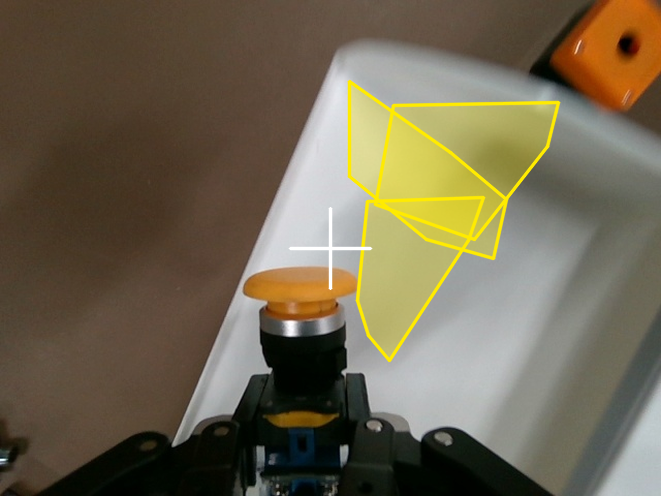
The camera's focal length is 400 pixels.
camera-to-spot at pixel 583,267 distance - 218 mm
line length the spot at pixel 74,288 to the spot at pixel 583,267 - 440 mm
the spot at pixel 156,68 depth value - 372 mm
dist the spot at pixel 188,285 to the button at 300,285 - 313 mm
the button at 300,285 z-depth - 131 mm
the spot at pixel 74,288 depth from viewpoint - 401 mm
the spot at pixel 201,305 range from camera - 415 mm
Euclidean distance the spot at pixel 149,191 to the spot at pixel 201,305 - 125 mm
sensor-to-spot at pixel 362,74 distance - 187 mm
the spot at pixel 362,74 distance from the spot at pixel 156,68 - 272 mm
